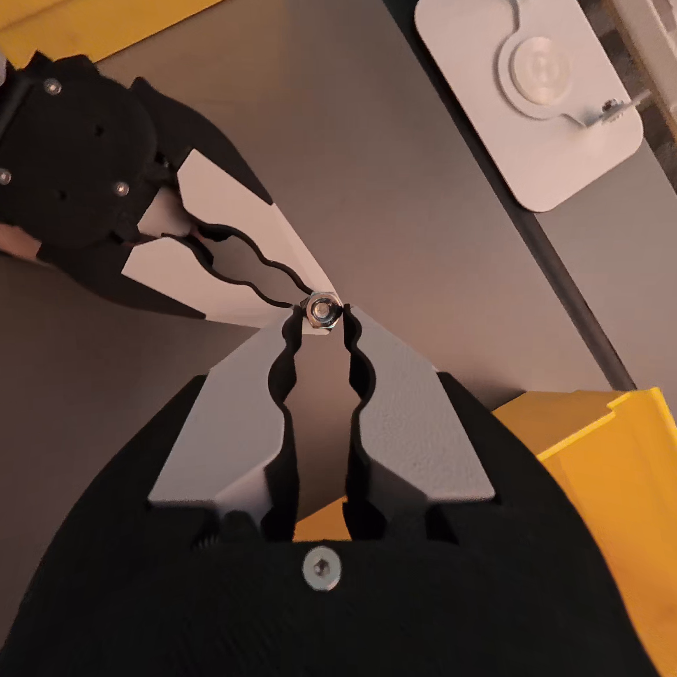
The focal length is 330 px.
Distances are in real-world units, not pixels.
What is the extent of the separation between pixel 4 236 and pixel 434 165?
0.32m

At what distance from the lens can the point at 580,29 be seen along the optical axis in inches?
13.04

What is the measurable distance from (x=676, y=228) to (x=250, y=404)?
47.7 cm

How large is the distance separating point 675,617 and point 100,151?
0.49 m

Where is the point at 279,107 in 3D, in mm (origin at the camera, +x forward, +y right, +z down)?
(277, -50, -196)

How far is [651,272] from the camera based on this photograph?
1.141ft

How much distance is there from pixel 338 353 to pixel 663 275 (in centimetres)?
34.6

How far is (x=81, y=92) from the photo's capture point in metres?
0.13

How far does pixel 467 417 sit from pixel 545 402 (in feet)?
0.76

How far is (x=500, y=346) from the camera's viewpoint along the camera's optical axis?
12.32 inches

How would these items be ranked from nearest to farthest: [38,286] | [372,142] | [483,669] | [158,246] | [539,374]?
[483,669], [158,246], [38,286], [372,142], [539,374]

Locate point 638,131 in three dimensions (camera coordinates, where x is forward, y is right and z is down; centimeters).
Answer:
(34.4, 30.1, -20.9)

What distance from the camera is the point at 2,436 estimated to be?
0.763 ft

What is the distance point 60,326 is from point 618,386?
497 millimetres

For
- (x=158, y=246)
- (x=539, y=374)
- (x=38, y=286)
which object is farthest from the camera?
(x=539, y=374)

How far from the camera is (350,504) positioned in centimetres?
25.9

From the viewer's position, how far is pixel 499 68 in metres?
0.31

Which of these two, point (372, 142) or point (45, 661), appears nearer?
point (45, 661)

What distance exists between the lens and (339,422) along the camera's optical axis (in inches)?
11.11

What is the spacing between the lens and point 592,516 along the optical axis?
1.032ft

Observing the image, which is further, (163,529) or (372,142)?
(372,142)

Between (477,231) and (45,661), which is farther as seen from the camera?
(477,231)

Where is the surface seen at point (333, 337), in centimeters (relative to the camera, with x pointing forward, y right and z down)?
(28.3, -0.5, -0.1)
